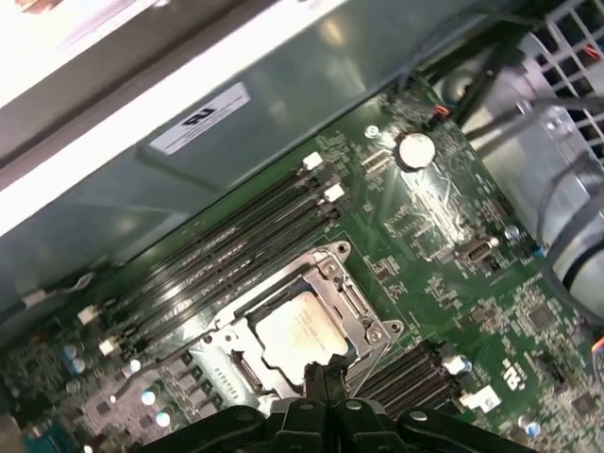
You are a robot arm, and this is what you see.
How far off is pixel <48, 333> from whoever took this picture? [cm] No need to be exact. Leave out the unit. 22
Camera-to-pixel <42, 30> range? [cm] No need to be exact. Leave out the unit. 22
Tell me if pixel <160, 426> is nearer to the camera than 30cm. yep
